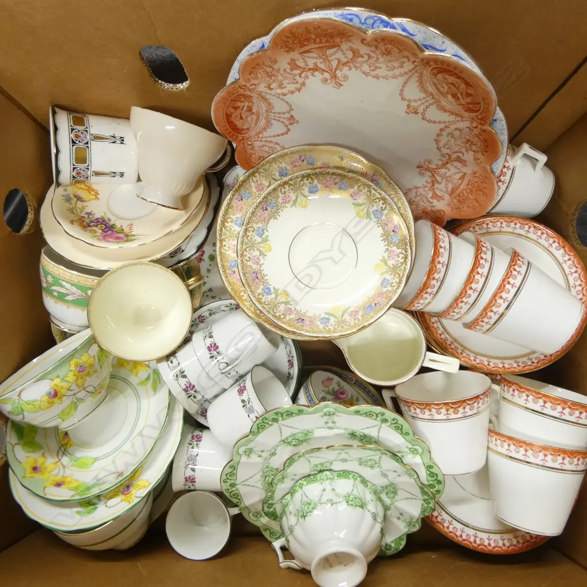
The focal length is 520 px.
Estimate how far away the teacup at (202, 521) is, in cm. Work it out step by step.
Edges: (167, 512), (238, 512)
Actual span ≈ 6.4 cm
Span in the image = 238 - 167 = 71 px
Distance = focal length × actual span / span in the image = 520 × 6.4 / 71 = 46.9 cm
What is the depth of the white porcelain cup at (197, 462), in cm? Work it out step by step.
Edges: (186, 424), (186, 490)
Actual span ≈ 6.0 cm
Span in the image = 490 - 424 = 66 px
Distance = focal length × actual span / span in the image = 520 × 6.0 / 66 = 47.3 cm
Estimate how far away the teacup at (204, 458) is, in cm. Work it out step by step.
Edges: (187, 424), (187, 490)
Actual span ≈ 6.0 cm
Span in the image = 490 - 424 = 66 px
Distance = focal length × actual span / span in the image = 520 × 6.0 / 66 = 47.3 cm
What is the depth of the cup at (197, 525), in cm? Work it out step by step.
Edges: (167, 512), (238, 512)
Actual span ≈ 6.4 cm
Span in the image = 238 - 167 = 71 px
Distance = focal length × actual span / span in the image = 520 × 6.4 / 71 = 46.9 cm
